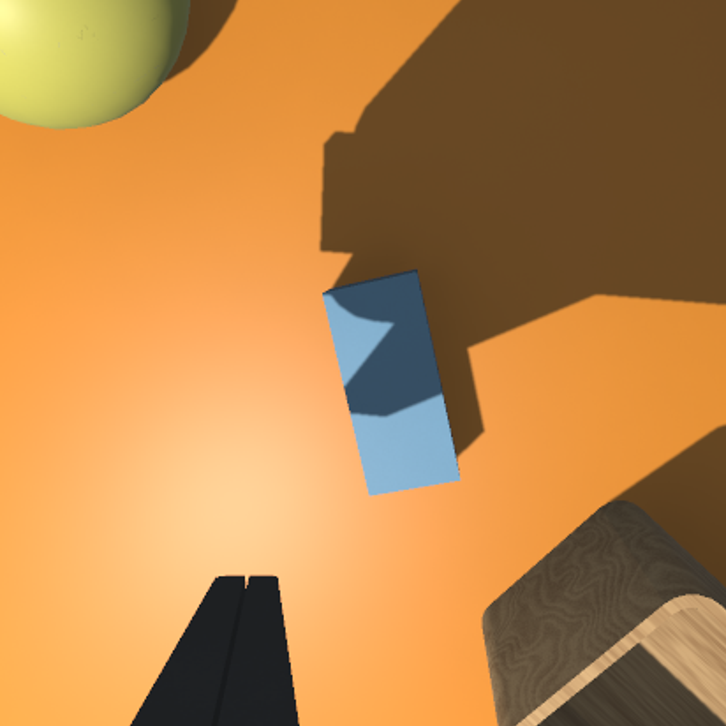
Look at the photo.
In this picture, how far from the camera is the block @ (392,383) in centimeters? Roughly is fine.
approximately 18 cm
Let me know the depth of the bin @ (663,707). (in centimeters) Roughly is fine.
approximately 21 cm
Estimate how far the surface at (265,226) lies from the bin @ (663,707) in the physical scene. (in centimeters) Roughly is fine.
approximately 19 cm
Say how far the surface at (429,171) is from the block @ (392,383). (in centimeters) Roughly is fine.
approximately 6 cm
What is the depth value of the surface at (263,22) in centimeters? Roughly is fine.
approximately 19 cm
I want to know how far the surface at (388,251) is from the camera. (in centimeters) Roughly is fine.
approximately 20 cm
